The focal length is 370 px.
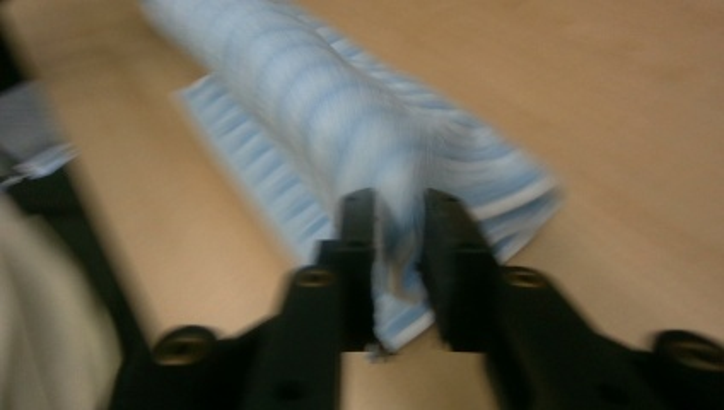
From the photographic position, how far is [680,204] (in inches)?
7.83

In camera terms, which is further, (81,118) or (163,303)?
(81,118)

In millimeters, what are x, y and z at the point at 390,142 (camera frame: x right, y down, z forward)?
(9, -20, 122)

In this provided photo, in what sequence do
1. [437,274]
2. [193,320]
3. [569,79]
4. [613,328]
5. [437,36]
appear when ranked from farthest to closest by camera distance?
[437,36] > [569,79] > [193,320] > [613,328] > [437,274]

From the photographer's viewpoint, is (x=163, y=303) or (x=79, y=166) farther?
(x=79, y=166)

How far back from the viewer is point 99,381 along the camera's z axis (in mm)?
210

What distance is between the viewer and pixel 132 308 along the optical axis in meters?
0.23

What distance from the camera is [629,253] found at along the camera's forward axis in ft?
0.63

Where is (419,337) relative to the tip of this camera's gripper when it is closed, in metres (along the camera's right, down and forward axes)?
(0.020, 0.061, 0.075)

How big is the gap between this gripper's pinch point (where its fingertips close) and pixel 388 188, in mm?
11

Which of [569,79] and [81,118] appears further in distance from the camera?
[81,118]

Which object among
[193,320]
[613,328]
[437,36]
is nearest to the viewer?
[613,328]

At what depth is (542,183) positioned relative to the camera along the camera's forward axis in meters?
0.20

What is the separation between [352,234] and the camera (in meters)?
0.08

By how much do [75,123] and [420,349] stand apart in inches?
13.20

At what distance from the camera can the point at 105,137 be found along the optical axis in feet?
0.99

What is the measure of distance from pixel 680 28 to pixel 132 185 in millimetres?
405

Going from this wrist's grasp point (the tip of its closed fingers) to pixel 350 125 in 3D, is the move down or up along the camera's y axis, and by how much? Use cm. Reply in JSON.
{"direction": "up", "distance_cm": 3.6}

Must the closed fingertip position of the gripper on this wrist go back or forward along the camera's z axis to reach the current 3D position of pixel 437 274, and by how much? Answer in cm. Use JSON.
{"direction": "back", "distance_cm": 2.9}

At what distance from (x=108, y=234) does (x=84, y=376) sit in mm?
90

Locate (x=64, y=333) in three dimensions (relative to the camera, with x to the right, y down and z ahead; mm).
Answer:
(-182, 79, 225)

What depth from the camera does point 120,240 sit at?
25.0 centimetres

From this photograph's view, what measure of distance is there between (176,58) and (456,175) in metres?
0.28

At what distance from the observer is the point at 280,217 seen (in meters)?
0.23

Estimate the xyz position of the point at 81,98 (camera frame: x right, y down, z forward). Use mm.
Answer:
(-253, -96, 332)

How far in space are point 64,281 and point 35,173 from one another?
112mm

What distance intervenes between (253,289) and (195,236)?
0.192 feet
